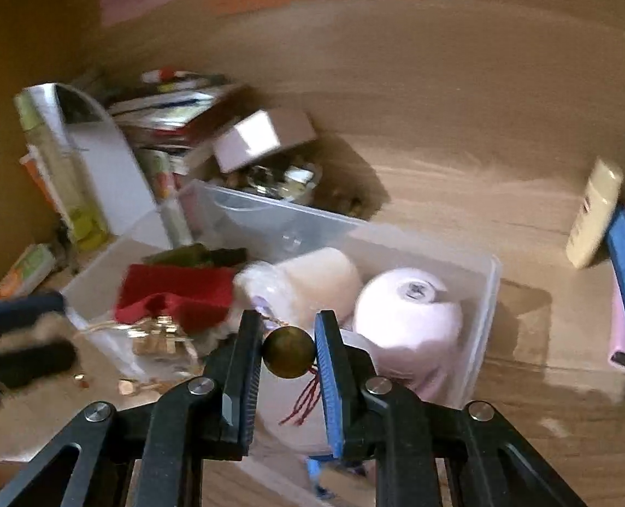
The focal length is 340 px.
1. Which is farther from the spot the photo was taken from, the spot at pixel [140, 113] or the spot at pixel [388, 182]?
the spot at pixel [388, 182]
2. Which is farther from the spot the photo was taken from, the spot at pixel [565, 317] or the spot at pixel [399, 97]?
the spot at pixel [399, 97]
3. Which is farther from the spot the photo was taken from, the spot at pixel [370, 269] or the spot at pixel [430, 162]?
the spot at pixel [430, 162]
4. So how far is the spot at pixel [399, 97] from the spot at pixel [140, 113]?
about 24.3 centimetres
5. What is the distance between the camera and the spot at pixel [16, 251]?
about 33.4 centimetres
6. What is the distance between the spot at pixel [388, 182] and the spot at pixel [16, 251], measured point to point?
about 49.2 centimetres
